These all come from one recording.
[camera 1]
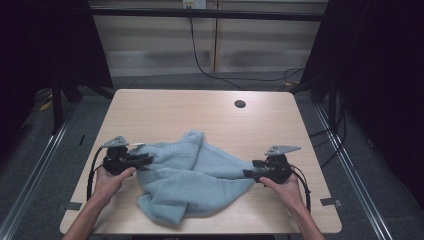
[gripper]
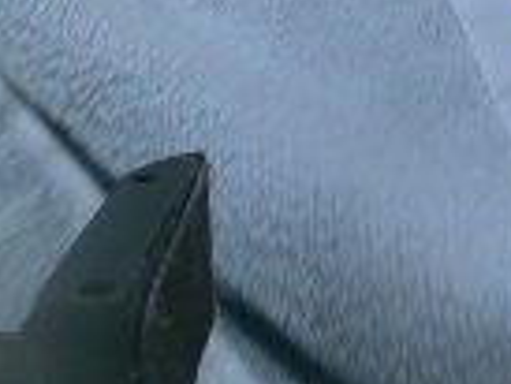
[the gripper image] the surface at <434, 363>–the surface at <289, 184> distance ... 2 inches
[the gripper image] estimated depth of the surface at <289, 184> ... 6 inches
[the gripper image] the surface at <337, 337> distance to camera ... 5 inches
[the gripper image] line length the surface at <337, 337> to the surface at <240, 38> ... 3 inches
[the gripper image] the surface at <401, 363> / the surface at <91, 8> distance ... 5 inches
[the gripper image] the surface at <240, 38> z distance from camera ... 8 inches
